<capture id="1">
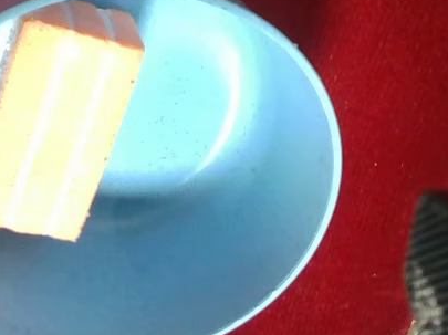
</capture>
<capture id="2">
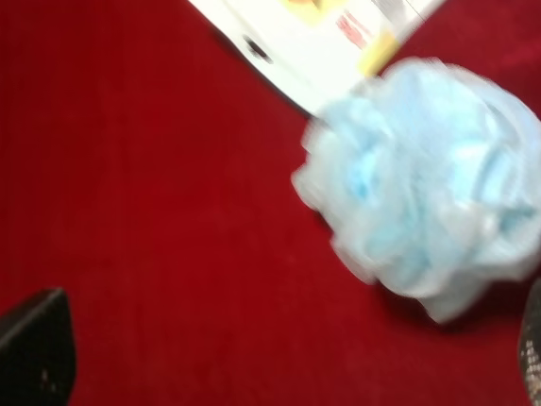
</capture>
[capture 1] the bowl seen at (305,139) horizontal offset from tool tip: Right 0.041 m.
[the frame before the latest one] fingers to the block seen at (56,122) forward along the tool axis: 0.061 m.
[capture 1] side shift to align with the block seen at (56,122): Left 0.027 m.
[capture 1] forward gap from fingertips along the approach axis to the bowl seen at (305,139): 0.062 m.
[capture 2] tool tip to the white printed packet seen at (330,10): 0.345 m.
